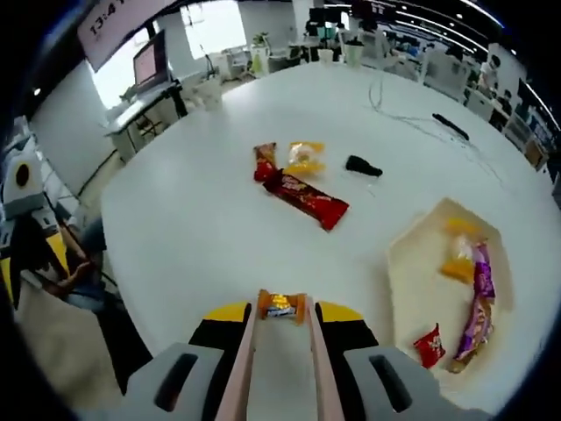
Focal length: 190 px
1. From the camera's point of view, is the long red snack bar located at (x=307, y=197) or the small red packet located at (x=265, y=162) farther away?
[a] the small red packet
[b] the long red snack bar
[a] the small red packet
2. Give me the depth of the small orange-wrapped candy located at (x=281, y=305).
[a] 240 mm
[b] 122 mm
[b] 122 mm
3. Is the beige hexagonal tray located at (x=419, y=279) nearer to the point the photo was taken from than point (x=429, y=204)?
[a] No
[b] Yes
[b] Yes
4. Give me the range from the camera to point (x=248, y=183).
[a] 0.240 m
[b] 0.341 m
[a] 0.240 m
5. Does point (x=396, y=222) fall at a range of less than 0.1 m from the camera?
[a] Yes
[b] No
[b] No
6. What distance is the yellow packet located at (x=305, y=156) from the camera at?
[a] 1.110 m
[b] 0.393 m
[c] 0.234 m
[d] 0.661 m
[c] 0.234 m
